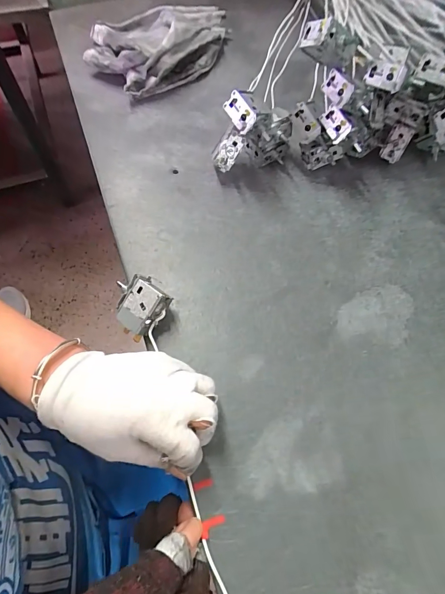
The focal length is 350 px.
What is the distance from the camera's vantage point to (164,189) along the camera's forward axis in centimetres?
42.3

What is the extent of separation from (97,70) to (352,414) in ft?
1.827

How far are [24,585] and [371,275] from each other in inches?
15.96

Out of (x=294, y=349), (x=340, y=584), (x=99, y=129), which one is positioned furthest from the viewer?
(x=99, y=129)

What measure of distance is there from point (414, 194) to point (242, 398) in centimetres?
31.6

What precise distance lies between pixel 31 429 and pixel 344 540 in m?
0.295

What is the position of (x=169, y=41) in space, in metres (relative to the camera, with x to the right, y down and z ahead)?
(-0.069, -0.333, 0.458)

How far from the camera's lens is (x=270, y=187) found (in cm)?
41.7

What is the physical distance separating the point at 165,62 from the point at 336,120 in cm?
25.7

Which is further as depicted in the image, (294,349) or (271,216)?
(271,216)

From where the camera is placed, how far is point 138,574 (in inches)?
8.81

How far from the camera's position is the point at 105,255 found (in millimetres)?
1204

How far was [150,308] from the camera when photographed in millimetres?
317

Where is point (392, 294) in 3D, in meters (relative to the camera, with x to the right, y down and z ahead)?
(0.174, -0.002, 0.360)

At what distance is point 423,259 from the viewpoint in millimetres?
380

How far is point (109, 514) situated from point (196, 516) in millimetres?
162

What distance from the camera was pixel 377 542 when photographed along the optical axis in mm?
264

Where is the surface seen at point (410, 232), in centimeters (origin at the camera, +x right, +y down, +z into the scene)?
(21.1, -7.3, 39.5)

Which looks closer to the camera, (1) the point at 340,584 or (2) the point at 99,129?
(1) the point at 340,584

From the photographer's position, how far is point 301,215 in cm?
40.1

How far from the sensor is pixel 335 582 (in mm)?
253

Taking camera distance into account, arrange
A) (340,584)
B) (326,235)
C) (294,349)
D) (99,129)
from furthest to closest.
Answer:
(99,129), (326,235), (294,349), (340,584)

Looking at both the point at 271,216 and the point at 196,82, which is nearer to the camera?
the point at 271,216
